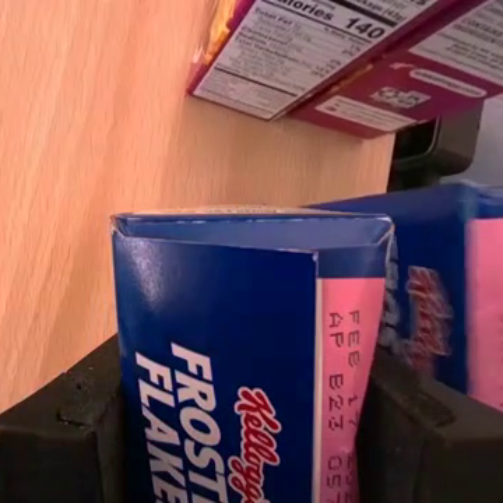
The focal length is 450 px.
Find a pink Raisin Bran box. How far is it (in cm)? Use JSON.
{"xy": [493, 44], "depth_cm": 11.6}
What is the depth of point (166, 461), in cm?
7.0
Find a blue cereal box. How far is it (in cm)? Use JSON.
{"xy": [250, 288], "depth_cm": 6.1}
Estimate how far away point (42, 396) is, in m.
0.067
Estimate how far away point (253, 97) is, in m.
0.178
